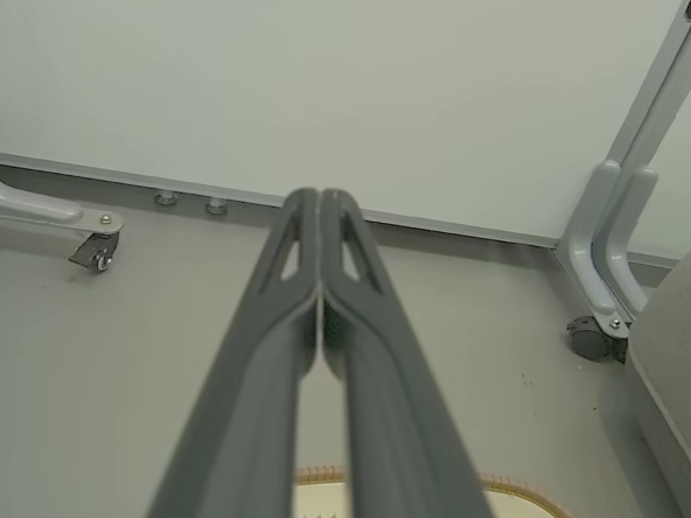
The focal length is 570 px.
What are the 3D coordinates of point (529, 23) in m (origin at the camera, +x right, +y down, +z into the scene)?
(0.248, -0.315, 0.752)

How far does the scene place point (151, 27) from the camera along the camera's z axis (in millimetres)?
708

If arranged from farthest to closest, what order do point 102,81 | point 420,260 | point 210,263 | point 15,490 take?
point 420,260 → point 210,263 → point 102,81 → point 15,490

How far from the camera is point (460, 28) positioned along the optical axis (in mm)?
748

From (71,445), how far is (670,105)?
899 millimetres

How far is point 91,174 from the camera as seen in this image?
84.1cm

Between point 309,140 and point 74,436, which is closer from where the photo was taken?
point 74,436

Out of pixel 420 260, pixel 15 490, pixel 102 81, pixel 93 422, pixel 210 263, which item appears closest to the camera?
pixel 15 490

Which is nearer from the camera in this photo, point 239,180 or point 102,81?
point 102,81

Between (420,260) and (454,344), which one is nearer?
(454,344)

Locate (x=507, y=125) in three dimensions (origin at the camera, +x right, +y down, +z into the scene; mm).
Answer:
(238, -197, 844)

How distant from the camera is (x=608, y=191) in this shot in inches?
35.88

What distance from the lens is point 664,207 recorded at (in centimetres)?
95.7

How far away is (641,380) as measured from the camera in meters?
0.707

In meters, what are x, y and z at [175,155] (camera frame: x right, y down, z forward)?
(-0.252, -0.153, 0.830)

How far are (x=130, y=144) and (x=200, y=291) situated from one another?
0.241 m

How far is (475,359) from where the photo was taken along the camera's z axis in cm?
82.7

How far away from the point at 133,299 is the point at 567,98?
671 mm

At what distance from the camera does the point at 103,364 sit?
0.682 metres

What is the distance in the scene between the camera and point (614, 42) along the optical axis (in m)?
0.778

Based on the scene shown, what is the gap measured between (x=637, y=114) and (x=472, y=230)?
297 mm

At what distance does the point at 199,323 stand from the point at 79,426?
0.194m

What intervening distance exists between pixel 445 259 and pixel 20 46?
723 millimetres
